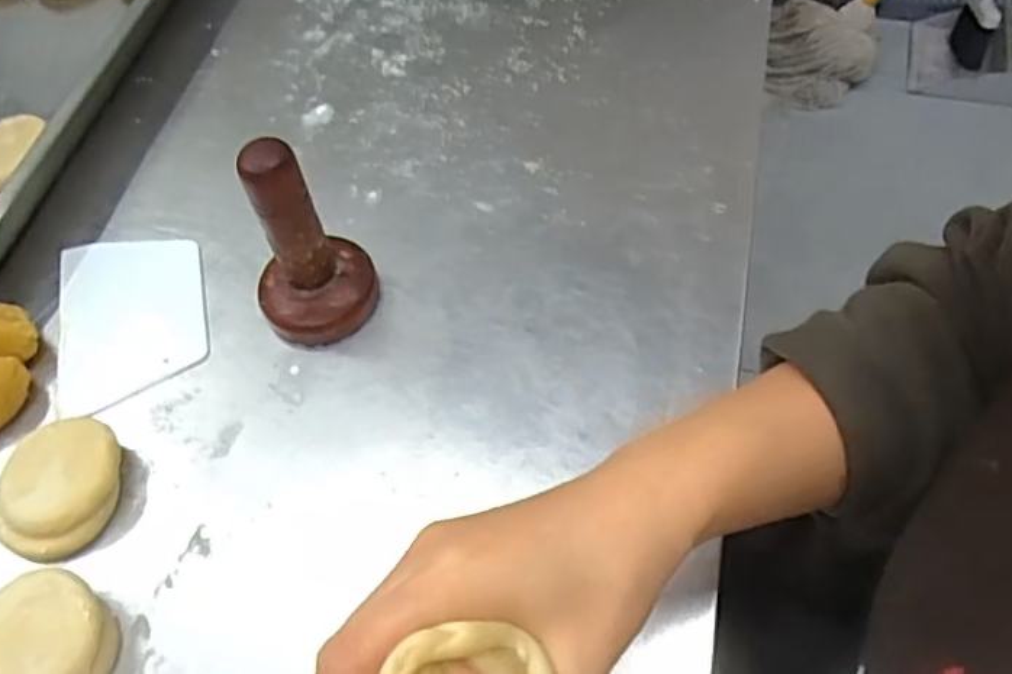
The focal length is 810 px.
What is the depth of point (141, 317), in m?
0.497
